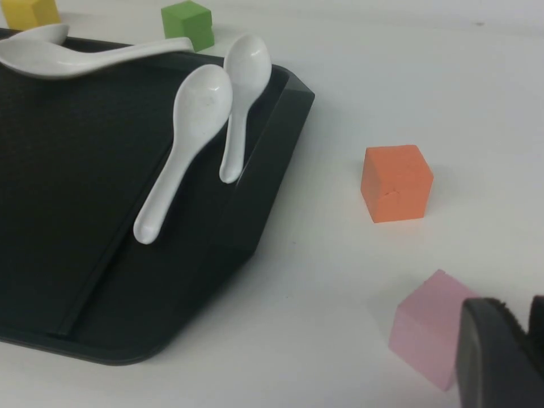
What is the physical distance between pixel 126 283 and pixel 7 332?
0.060m

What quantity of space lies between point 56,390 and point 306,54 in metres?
0.372

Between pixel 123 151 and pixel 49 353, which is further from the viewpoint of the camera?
pixel 123 151

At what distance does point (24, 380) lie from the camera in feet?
0.824

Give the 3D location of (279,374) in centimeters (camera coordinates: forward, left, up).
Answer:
(24.7, -0.4, -8.2)

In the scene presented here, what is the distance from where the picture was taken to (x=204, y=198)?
34.1 centimetres

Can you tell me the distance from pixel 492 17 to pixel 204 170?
387mm

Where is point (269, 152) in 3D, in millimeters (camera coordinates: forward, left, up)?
(340, 2, 34)

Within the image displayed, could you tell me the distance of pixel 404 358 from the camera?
24.9cm

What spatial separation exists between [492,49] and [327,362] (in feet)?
1.307

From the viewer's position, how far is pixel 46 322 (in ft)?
0.893

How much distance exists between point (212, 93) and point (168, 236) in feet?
0.434

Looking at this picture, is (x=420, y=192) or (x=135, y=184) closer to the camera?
(x=420, y=192)

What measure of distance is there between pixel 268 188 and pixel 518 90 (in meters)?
0.273

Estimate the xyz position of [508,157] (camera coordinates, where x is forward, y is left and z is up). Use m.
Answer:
(0.374, -0.176, 0.035)

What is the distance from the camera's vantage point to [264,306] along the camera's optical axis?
27.8 cm

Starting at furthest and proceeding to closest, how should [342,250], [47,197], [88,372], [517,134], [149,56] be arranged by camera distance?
[149,56]
[517,134]
[47,197]
[342,250]
[88,372]

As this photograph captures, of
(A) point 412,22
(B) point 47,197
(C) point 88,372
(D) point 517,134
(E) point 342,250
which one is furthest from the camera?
(A) point 412,22

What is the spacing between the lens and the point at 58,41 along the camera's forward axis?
47.3cm

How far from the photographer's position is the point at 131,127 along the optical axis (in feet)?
1.327

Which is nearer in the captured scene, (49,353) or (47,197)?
(49,353)

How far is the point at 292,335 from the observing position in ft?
0.864

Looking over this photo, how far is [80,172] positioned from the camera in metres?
0.363
